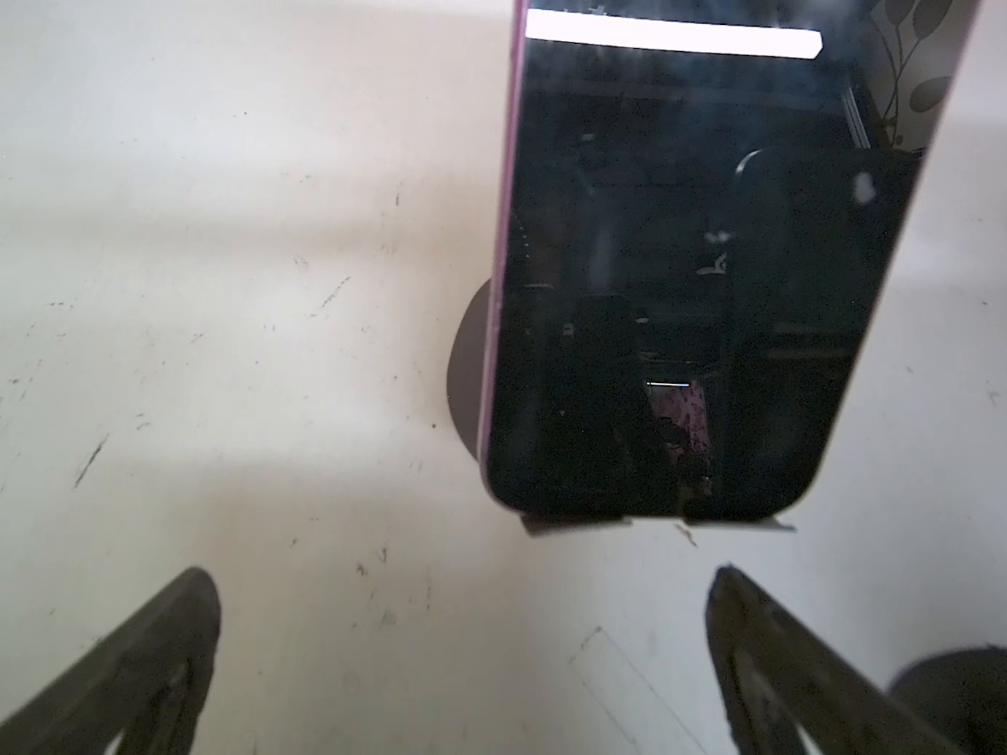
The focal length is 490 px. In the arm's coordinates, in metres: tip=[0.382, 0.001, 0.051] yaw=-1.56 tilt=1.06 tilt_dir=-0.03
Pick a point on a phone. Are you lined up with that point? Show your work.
Phone: pixel (741, 20)
Going straight down, the gripper lands at: (448, 617)
Gap right in the picture ≈ 0.037 m
Gap up in the picture ≈ 0.065 m
Picture right, in the arm's axes = (cos(yaw), sin(yaw)) = (cos(-1.56), sin(-1.56)) = (0.011, -1.000)
Picture up, in the arm's axes = (-sin(yaw), cos(yaw)) = (1.000, 0.011)
Move = gap right × picture right + gap up × picture up = 0.037 × (0.011, -1.000) + 0.065 × (1.000, 0.011) = (0.065, -0.036) m
Goal = tip + move = (0.382, 0.001) + (0.065, -0.036) = (0.447, -0.035) m
Distance to move = √(0.065² + (-0.036)²) = 0.074 m
Lined up (within 0.02 m)? 0.074 ≥ 0.02, so no
